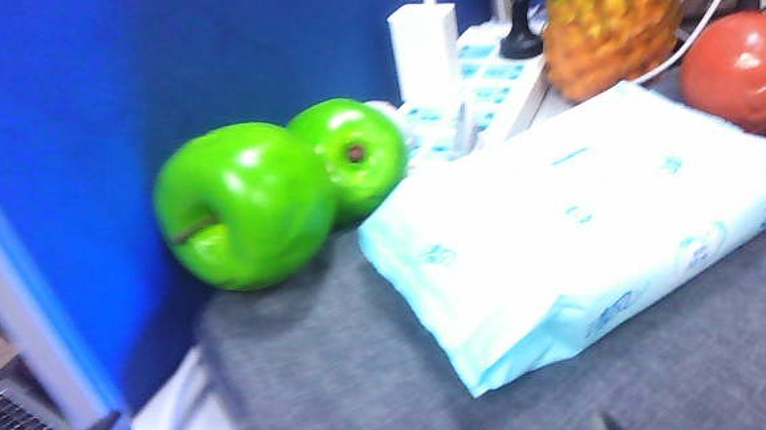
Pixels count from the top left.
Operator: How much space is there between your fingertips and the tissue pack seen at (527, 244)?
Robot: 180 mm
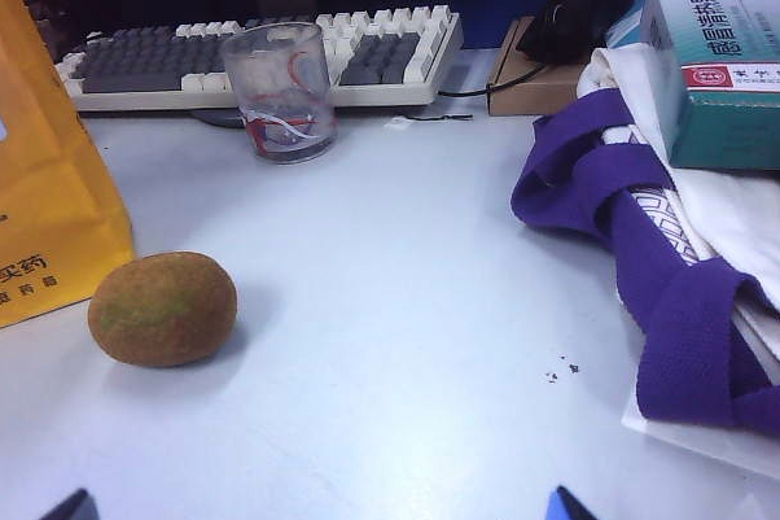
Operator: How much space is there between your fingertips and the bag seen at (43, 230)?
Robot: 301 mm
